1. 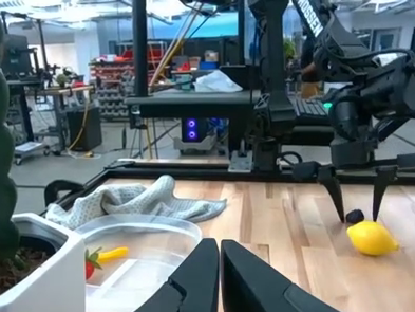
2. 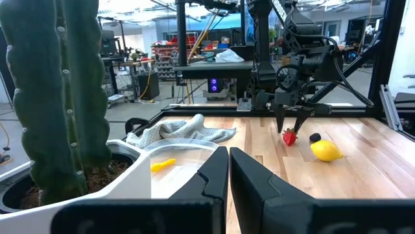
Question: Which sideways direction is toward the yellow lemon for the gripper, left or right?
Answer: right

